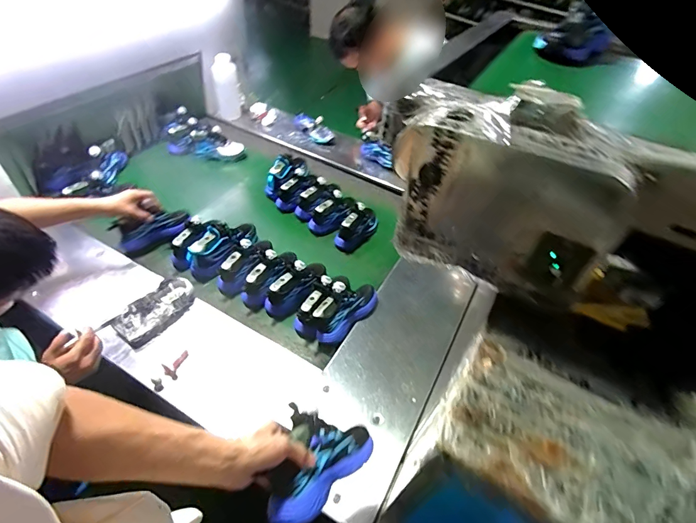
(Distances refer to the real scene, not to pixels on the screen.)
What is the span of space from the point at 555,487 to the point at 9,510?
447 mm

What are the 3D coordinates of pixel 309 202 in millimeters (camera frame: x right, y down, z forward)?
(-132, -201, 1284)

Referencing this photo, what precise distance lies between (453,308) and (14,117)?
1.357 m

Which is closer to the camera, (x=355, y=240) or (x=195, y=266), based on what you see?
(x=195, y=266)

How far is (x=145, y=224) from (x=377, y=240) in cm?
71.1

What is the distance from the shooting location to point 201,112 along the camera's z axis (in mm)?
1616

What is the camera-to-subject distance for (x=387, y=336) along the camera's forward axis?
3.283ft

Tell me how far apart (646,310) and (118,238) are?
121.0cm

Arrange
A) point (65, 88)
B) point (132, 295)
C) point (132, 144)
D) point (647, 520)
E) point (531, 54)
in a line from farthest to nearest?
point (132, 144), point (65, 88), point (132, 295), point (531, 54), point (647, 520)

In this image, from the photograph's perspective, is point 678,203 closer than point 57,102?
Yes

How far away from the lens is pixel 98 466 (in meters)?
0.368

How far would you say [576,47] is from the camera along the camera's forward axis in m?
0.637

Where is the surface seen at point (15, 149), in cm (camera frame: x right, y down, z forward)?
(-91.3, -30.6, 103.1)

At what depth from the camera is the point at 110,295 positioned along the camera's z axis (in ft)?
3.460

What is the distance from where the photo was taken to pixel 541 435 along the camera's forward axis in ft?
1.400

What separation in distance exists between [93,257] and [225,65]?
0.978 meters

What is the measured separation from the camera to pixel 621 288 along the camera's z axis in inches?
20.06

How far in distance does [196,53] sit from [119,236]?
32.60 inches

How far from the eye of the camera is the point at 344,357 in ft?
3.047

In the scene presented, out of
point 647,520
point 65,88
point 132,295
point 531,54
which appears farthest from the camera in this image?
point 65,88

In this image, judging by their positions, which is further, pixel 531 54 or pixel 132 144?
pixel 132 144

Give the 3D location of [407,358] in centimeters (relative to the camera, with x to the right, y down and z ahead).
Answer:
(15.2, 24.9, 96.5)

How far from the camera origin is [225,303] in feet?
3.475
